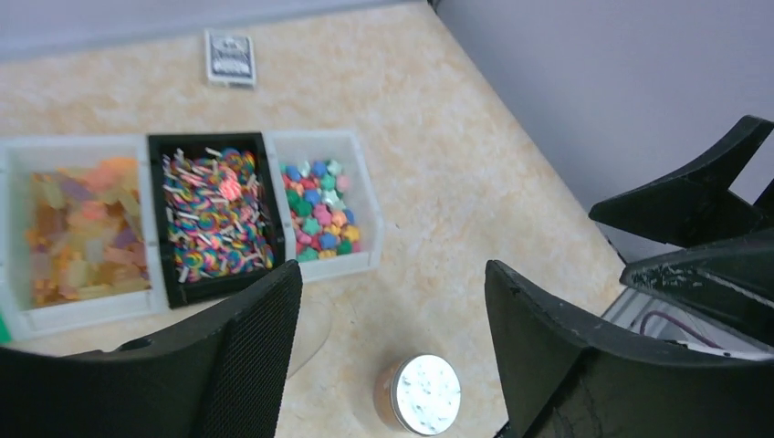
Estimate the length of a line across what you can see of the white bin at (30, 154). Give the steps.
True size ≈ 18.6 cm
Opposite edges: (61, 136), (86, 325)
Size in the image = √((86 − 61)² + (325 − 136)²) = 191 px
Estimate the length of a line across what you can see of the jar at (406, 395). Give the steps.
True size ≈ 9.8 cm
Opposite edges: (374, 395), (460, 395)
Size in the image = 460 − 374 = 86 px
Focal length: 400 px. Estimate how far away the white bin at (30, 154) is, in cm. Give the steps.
Distance = focal length × true size / size in the image = 400 × 18.6 / 191 = 39.0 cm
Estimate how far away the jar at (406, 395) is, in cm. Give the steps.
Distance = focal length × true size / size in the image = 400 × 9.8 / 86 = 45.6 cm
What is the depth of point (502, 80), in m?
0.834
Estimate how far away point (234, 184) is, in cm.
46.9
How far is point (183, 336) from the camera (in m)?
0.078
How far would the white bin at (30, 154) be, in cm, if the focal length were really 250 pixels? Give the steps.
Distance = focal length × true size / size in the image = 250 × 18.6 / 191 = 24.3 cm
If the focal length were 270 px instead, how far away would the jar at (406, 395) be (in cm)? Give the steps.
Distance = focal length × true size / size in the image = 270 × 9.8 / 86 = 30.8 cm
